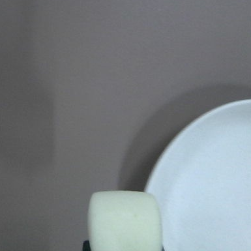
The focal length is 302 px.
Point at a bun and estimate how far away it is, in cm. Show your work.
Pixel: (125, 220)
Opposite edges: (88, 220), (160, 220)
Size in the image = 160 - 88 = 72 px
Real size ≈ 3.1 cm
Depth = focal length × real size / size in the image = 302 × 3.1 / 72 = 13.0 cm
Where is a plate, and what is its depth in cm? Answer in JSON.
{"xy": [237, 178], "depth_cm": 29.5}
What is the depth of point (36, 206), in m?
0.26
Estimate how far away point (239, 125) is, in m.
0.29
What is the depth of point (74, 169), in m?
0.27
